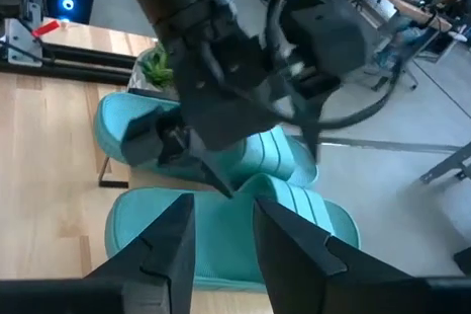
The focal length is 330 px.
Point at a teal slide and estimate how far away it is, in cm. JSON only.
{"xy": [227, 270], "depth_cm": 26.4}
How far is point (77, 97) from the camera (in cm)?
56.1
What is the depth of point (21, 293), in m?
0.03
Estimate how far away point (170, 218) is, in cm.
8.4
